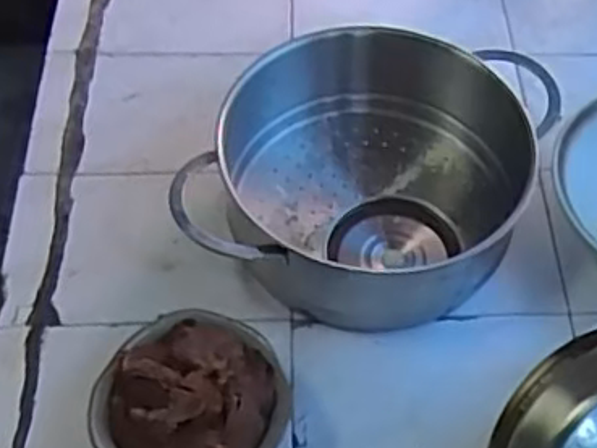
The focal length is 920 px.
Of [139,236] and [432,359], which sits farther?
[139,236]

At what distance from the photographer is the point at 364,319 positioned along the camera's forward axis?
0.710 meters

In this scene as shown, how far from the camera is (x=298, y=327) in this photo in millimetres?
728

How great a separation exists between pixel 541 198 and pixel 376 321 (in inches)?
7.87

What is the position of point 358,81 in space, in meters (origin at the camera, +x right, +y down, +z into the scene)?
(0.054, -0.129, 0.823)

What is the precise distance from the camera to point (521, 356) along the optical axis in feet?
2.307

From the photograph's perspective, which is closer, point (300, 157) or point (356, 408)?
point (356, 408)

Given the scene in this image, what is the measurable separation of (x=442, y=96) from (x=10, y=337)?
0.407 m

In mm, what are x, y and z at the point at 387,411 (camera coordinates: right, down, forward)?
(66, 138, 684)

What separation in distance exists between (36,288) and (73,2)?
1.111 feet

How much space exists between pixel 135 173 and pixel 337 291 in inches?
9.12

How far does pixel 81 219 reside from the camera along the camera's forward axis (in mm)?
786

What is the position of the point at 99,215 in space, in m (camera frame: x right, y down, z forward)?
(-0.166, -0.007, 0.790)

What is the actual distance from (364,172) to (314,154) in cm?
4.9

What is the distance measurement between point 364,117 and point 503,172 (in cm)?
14.4

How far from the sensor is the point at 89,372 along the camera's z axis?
0.718 metres

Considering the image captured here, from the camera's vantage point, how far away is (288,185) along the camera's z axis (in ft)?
2.620

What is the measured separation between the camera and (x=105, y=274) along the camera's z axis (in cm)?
75.9

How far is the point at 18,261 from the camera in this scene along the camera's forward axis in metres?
0.763

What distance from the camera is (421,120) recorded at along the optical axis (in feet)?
2.738
